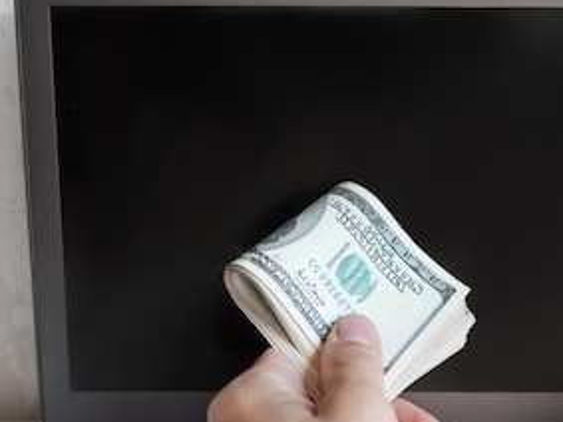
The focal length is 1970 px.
The folded banknote is at a depth of 829 millimeters.
From where the picture was taken, the laptop lid is about 877 millimeters away.
In the real scene, the folded banknote seen at (351, 283) and the laptop lid seen at (426, 126) are separated by 91 millimeters, point to point.
From where the picture was taken, the spot at pixel (552, 164) is about 886 millimeters away.
From the look of it, the spot at pixel (114, 243) is 880 millimeters from the camera.
The segment joining the spot at pixel (552, 164) and the spot at pixel (279, 54) has a length of 131 millimeters.
The range from the camera to the spot at pixel (279, 54) is 863 millimeters.
